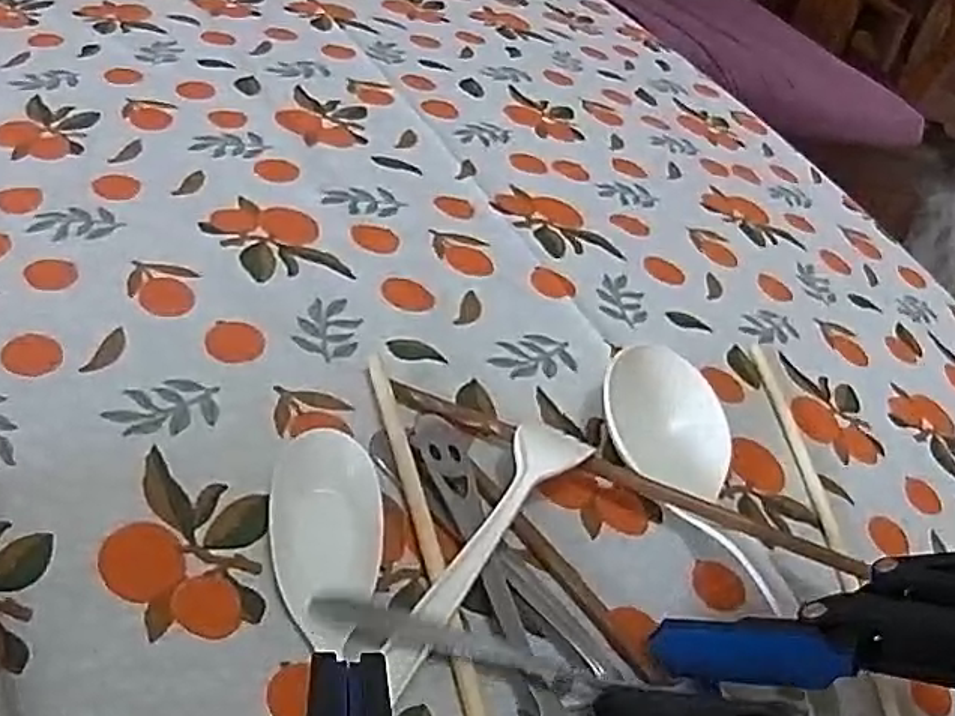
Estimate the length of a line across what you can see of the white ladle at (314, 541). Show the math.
True size ≈ 3.3 cm
Opposite edges: (269, 541), (382, 541)
Size in the image = 382 - 269 = 113 px
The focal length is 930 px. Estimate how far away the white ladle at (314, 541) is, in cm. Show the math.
Depth = focal length · true size / size in the image = 930 · 3.3 / 113 = 27.2 cm
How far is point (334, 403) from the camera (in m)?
0.309
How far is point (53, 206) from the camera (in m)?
0.359
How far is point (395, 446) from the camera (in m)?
0.297
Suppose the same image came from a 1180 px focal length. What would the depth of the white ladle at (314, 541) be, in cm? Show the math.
Depth = focal length · true size / size in the image = 1180 · 3.3 / 113 = 34.5 cm
